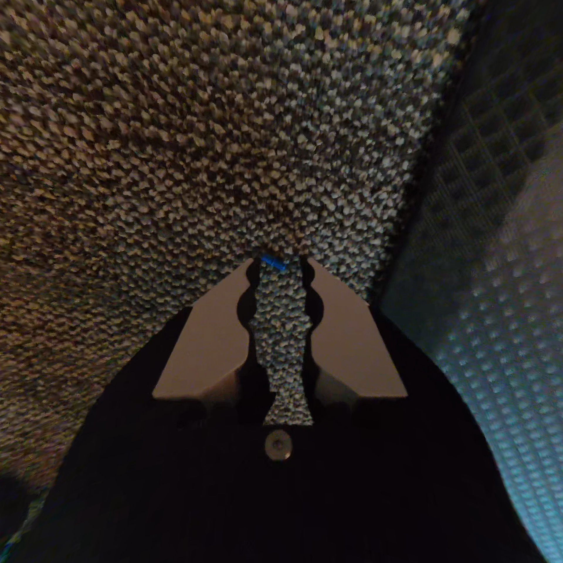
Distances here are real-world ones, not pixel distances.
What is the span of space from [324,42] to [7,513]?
0.486 metres

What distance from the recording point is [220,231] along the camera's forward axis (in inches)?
5.92

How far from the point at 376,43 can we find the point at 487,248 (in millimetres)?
120

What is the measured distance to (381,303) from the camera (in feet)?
0.501

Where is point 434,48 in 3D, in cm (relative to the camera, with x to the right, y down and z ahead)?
(7.3, -11.1, 11.3)

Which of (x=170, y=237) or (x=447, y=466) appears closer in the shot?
(x=447, y=466)

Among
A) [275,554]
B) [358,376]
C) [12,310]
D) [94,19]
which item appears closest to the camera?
[275,554]

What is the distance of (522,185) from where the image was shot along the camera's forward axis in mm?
120

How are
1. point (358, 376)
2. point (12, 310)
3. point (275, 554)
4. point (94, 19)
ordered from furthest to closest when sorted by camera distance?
point (12, 310)
point (94, 19)
point (358, 376)
point (275, 554)

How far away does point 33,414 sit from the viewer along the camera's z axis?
22.0 centimetres

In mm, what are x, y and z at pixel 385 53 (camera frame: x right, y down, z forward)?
(50, -111, 115)

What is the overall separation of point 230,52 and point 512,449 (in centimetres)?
31.0

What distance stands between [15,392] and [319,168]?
1.036ft

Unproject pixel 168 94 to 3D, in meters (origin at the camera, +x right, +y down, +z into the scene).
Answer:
(-0.060, -0.100, 0.126)

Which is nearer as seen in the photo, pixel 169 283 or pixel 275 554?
pixel 275 554

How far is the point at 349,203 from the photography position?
0.458ft

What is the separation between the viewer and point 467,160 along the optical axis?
121 mm

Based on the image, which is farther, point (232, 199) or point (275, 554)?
point (232, 199)

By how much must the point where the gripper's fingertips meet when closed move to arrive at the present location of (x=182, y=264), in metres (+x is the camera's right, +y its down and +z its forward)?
(-0.067, 0.003, 0.007)

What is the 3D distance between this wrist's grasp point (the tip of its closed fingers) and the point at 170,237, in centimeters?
7.4

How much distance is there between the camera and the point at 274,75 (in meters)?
0.121

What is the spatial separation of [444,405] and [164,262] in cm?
16.3

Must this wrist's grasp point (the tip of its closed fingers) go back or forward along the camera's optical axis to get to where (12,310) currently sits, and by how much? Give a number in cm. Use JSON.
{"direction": "forward", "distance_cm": 2.8}

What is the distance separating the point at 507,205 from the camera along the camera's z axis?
124 millimetres

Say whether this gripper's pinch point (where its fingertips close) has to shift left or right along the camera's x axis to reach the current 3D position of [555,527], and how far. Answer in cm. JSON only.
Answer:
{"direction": "right", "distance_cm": 22.9}

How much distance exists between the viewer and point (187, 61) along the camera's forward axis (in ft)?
0.397

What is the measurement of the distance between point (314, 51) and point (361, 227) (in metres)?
0.091
